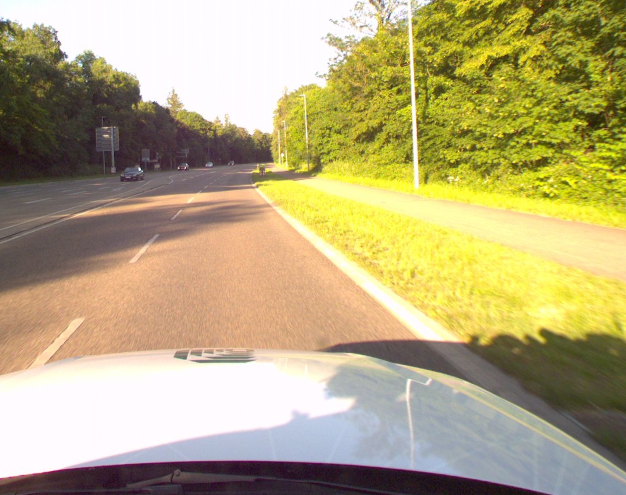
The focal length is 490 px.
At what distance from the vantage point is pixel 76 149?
5383 centimetres

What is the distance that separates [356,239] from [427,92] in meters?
15.9

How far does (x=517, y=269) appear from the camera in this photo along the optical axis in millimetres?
7978

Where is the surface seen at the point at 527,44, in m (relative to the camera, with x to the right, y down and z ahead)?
(8.34, -8.07, 20.78)

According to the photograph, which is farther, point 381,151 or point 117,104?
point 117,104

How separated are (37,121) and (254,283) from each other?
4493cm

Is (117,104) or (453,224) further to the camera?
(117,104)

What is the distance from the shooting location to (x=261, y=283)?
6.49 meters

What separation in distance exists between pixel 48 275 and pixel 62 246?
2.59 meters

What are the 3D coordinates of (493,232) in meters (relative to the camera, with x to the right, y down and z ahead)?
(3.51, -0.39, 11.10)

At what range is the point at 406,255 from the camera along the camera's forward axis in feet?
29.5

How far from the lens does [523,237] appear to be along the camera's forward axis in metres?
10.5

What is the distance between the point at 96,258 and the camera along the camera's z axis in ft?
25.7

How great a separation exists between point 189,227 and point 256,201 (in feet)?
27.2

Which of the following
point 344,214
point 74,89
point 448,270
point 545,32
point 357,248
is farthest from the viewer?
point 74,89

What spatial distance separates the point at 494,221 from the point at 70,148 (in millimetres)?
51460

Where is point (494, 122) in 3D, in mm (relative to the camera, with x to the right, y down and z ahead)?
(5641, -4047, 16924)

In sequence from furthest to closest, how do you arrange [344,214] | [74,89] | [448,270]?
1. [74,89]
2. [344,214]
3. [448,270]

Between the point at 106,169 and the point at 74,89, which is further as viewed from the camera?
the point at 106,169

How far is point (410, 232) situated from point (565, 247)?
295 centimetres

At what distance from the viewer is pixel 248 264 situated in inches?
302

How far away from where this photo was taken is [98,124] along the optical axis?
229 feet

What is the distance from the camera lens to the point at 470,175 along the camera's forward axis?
19765 millimetres
